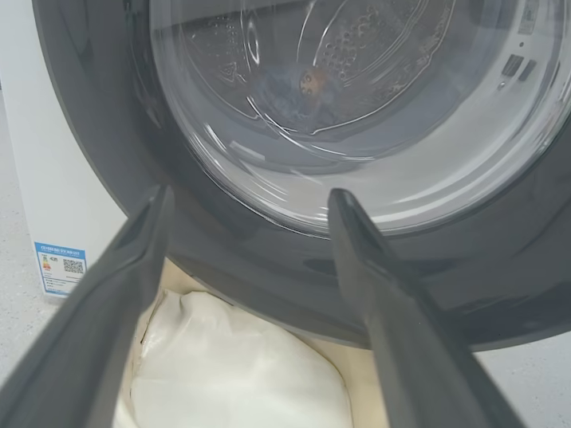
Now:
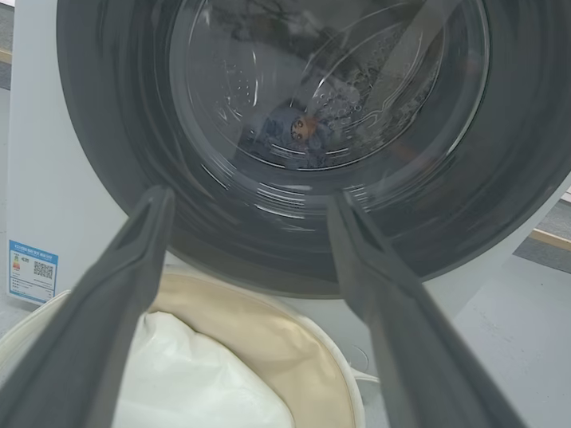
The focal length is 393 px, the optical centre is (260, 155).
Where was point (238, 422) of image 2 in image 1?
[288, 388]
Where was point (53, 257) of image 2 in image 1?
[80, 253]
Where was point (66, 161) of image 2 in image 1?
[72, 155]
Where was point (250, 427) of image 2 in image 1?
[300, 392]
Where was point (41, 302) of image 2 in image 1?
hidden
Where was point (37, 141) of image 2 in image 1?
[38, 140]
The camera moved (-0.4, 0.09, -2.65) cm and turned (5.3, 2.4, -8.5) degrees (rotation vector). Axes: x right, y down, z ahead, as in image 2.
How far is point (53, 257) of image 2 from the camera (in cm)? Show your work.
In image 1: (80, 253)
Lens distortion: small
Corrected for the turn = (80, 253) rotated by (-5.3, -2.4, 8.5) degrees = (39, 264)
Disparity in x = 39 - 53 = -14 px
Pixels from centre = 39 - 260 = -221 px
Depth = (focal length · move right - pixels from centre · move ahead) / disparity = (393 · (-0.4) - (-221) · (-2.65)) / (-14) = (-157.2 - 585.65) / (-14) = -742.85 / (-14) = 53.1 cm
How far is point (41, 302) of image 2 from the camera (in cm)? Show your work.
In image 1: hidden, so can't triangulate
Depth by eye ≈ 58.2 cm
